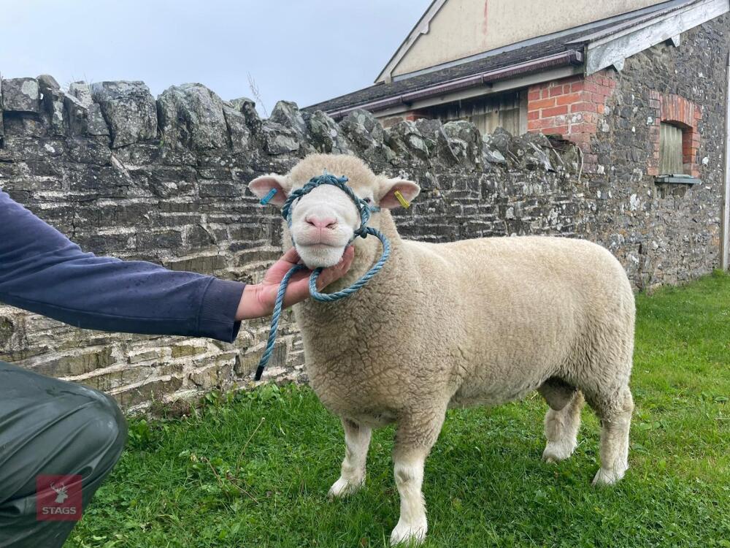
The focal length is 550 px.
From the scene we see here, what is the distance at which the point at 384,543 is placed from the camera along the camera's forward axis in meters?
2.36

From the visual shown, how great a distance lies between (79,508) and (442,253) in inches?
77.4

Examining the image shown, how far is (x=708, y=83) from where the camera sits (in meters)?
10.0

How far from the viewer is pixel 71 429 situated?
1.31 metres

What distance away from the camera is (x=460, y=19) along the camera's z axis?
11.8m

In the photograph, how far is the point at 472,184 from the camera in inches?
217

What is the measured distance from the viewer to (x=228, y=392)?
3848 millimetres

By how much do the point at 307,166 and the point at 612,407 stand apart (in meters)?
2.17

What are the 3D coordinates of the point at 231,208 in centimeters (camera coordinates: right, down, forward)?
(-94, -46, 385)

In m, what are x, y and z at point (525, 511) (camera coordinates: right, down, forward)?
(0.81, 1.19, 2.76)

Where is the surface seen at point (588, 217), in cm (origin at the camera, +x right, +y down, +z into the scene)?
(298, -75, 732)

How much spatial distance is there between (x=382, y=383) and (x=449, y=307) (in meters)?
0.48

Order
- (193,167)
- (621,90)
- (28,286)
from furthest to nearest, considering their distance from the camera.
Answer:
(621,90), (193,167), (28,286)

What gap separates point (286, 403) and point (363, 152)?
2145 mm

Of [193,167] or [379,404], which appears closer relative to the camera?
[379,404]

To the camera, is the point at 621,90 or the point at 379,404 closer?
the point at 379,404

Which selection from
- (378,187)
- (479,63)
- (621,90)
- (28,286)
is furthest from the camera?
(479,63)

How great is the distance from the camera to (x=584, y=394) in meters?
3.11

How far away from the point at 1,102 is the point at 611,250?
286 inches

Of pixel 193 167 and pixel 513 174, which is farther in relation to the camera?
pixel 513 174

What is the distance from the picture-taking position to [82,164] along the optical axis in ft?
10.2

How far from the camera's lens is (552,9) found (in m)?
10.5

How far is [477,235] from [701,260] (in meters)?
7.21
